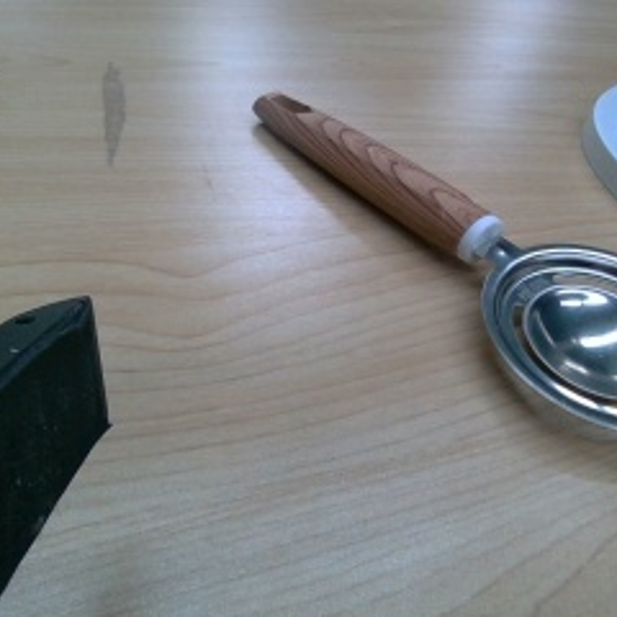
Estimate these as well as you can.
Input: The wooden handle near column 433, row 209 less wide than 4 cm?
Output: Yes
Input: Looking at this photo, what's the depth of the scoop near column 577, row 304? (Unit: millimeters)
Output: Approximately 164 mm
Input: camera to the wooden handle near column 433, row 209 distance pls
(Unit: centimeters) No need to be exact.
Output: Approximately 19 cm
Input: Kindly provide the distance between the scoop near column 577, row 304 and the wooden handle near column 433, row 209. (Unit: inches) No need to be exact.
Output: Approximately 2 in
